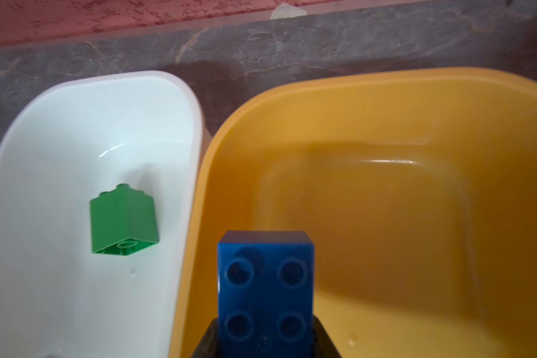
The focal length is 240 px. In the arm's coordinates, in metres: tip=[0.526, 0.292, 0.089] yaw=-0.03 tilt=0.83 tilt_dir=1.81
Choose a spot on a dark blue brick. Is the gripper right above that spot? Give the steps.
Dark blue brick: at (266, 278)
Going straight down, the gripper lands at: (258, 333)
Gap right in the image ~ 0.010 m
Gap up in the image ~ 0.019 m
Image right, in the arm's axes = (cos(yaw), sin(yaw)) = (cos(-0.03), sin(-0.03)) = (1.000, -0.030)
Image up, in the arm's axes = (-sin(yaw), cos(yaw)) = (0.030, 1.000)
Move = gap right * image right + gap up * image up = 0.010 * (1.000, -0.030) + 0.019 * (0.030, 1.000) = (0.011, 0.019) m
Goal = tip + move = (0.526, 0.292) + (0.011, 0.019) = (0.537, 0.311) m
Length of the move = sqrt(0.011**2 + 0.019**2) = 0.022 m
Lined up (within 0.02 m)? 0.022 >= 0.02, so no
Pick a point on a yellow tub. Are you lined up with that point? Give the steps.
Yellow tub: at (439, 231)
Going straight down, the gripper lands at: (258, 333)
Gap right in the image ~ 0.095 m
Gap up in the image ~ 0.045 m
Image right, in the arm's axes = (cos(yaw), sin(yaw)) = (cos(-0.03), sin(-0.03)) = (1.000, -0.030)
Image up, in the arm's axes = (-sin(yaw), cos(yaw)) = (0.030, 1.000)
Move = gap right * image right + gap up * image up = 0.095 * (1.000, -0.030) + 0.045 * (0.030, 1.000) = (0.096, 0.042) m
Goal = tip + move = (0.526, 0.292) + (0.096, 0.042) = (0.622, 0.334) m
Length of the move = sqrt(0.096**2 + 0.042**2) = 0.105 m
Lined up (within 0.02 m)? 0.105 >= 0.02, so no
